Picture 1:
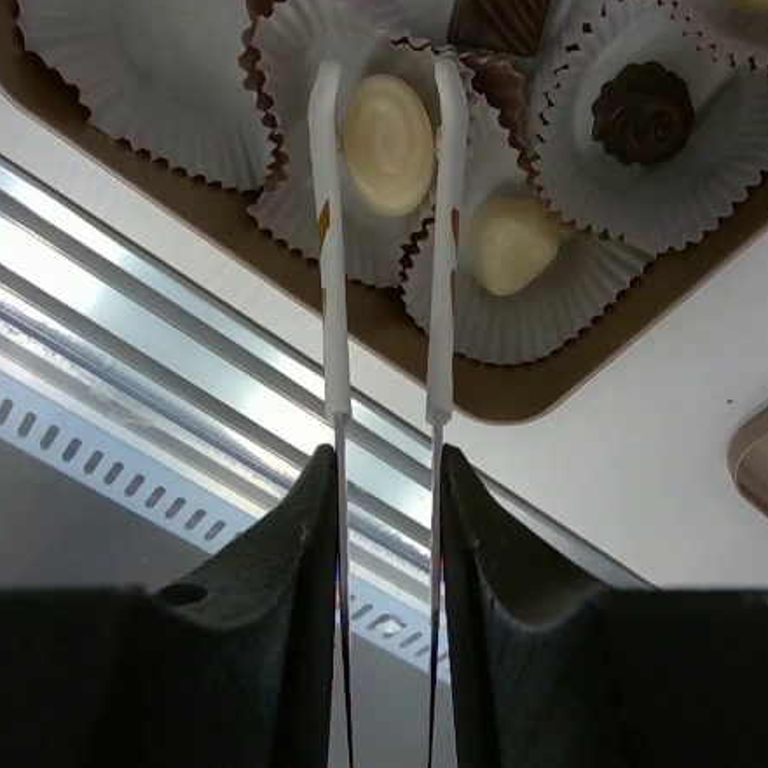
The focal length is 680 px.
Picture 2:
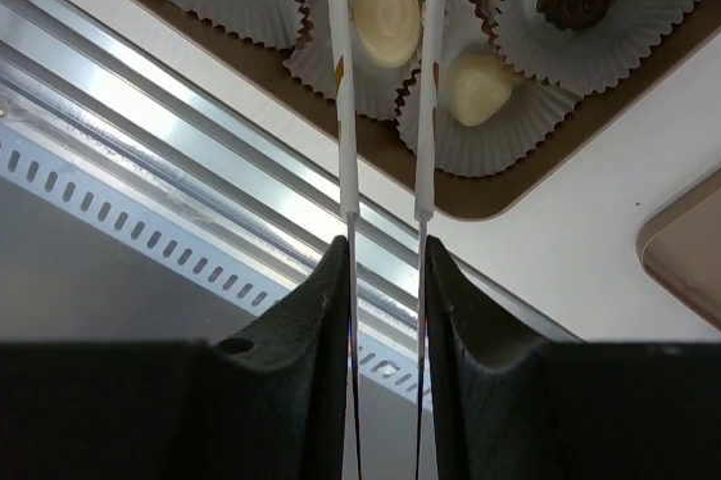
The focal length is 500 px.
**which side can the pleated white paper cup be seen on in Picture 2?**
Right.

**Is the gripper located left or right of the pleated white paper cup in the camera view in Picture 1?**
Left.

